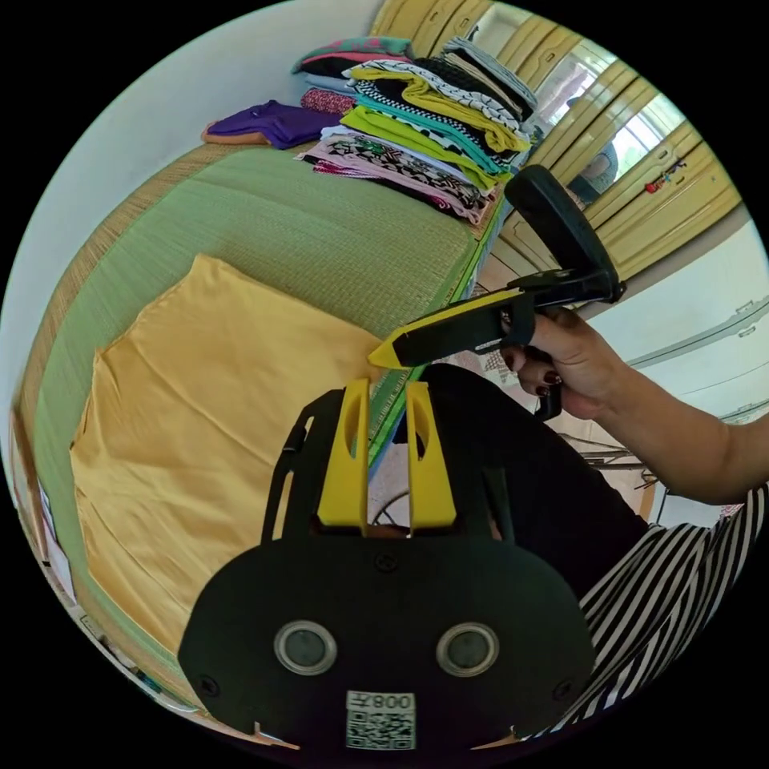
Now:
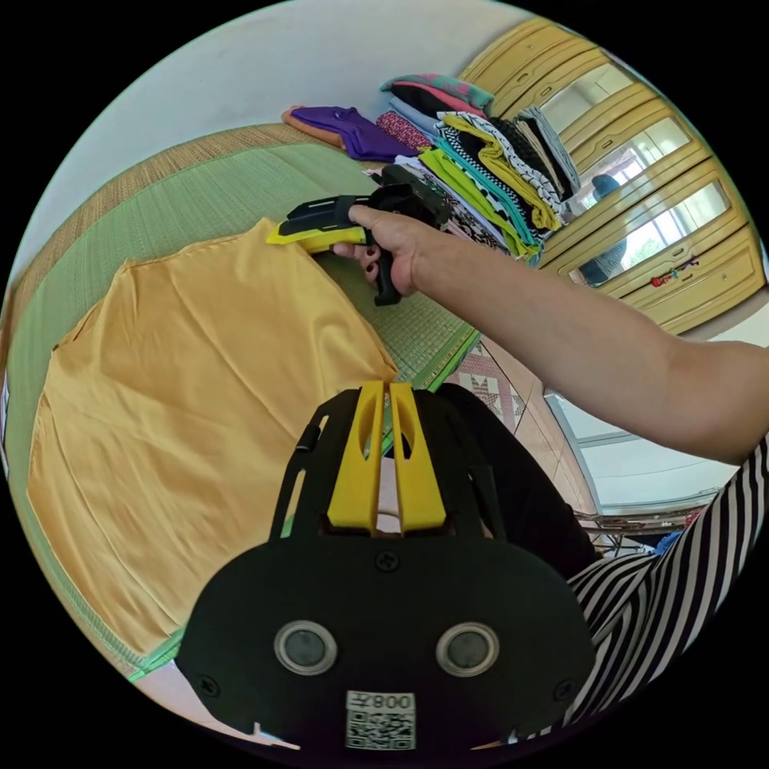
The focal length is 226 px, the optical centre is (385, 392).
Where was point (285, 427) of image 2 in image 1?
[268, 460]
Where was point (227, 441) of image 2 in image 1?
[224, 485]
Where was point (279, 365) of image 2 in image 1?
[247, 402]
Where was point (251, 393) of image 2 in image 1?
[231, 436]
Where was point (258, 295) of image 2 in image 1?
[211, 337]
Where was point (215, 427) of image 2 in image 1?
[210, 475]
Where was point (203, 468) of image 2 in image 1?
[212, 513]
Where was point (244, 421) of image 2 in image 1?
[232, 464]
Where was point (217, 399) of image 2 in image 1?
[205, 450]
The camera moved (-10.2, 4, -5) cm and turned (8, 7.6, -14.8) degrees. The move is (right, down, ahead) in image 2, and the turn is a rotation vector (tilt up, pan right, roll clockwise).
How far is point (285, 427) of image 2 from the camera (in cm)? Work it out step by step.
In image 1: (268, 460)
Lens distortion: too large to triangulate
Depth by eye: about 34.0 cm
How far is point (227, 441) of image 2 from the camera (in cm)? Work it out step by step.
In image 1: (224, 485)
Lens distortion: too large to triangulate
Depth by eye: about 29.9 cm
